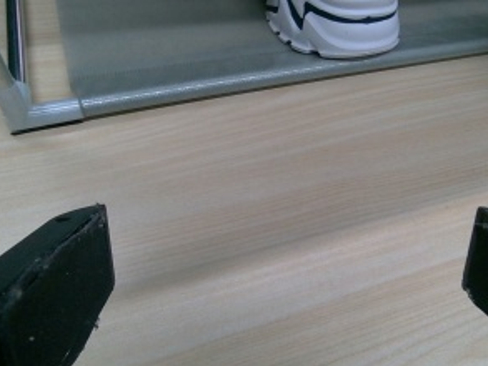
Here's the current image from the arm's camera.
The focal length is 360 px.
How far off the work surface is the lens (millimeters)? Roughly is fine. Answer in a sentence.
It's 154mm up.

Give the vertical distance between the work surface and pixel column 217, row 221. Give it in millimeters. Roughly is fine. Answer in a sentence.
Its height is 0mm.

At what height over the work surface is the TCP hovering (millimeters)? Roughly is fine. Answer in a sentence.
The drop is 55mm.

